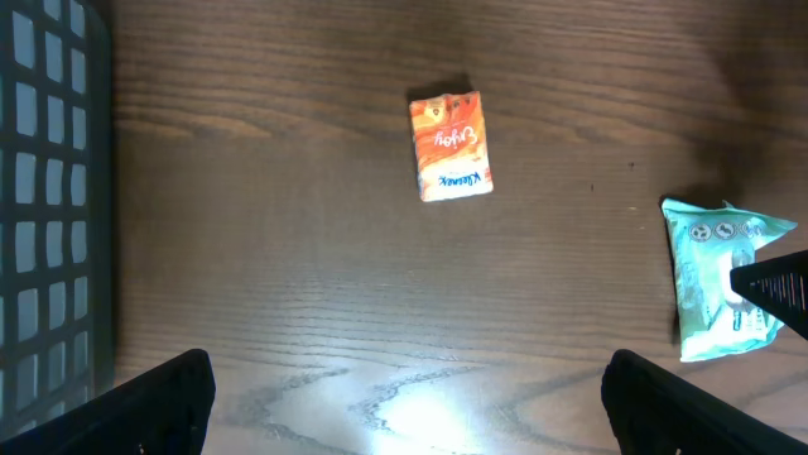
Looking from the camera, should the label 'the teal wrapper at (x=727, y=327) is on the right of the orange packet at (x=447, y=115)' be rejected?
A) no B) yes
A

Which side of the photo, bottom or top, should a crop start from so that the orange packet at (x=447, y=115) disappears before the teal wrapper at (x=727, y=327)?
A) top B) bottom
A

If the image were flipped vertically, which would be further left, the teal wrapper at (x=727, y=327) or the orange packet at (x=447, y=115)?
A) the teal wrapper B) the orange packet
B

